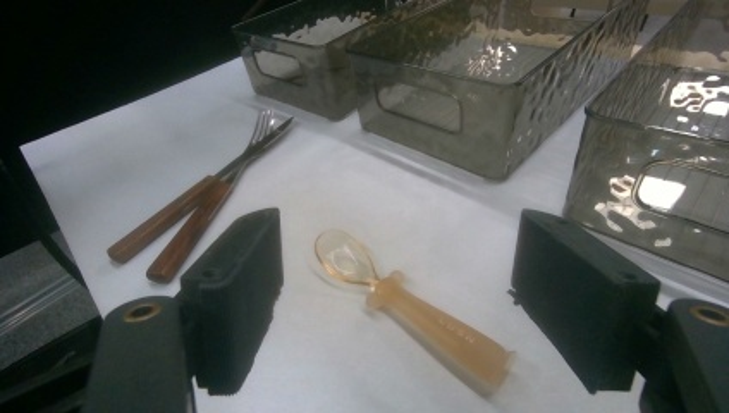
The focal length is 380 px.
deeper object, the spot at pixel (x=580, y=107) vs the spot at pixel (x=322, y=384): spot at pixel (x=580, y=107)
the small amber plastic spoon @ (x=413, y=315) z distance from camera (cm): 19.7
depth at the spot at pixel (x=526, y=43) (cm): 45.1
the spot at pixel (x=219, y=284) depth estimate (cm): 6.5
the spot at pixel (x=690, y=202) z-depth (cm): 18.1
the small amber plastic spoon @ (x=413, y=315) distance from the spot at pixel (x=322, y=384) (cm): 5.7
